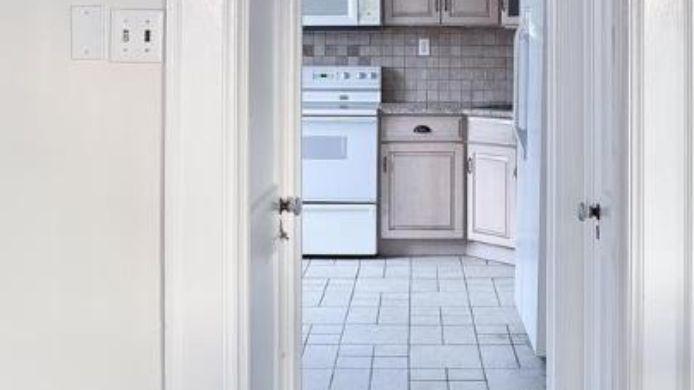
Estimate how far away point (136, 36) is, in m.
1.92
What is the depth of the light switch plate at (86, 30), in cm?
192.3
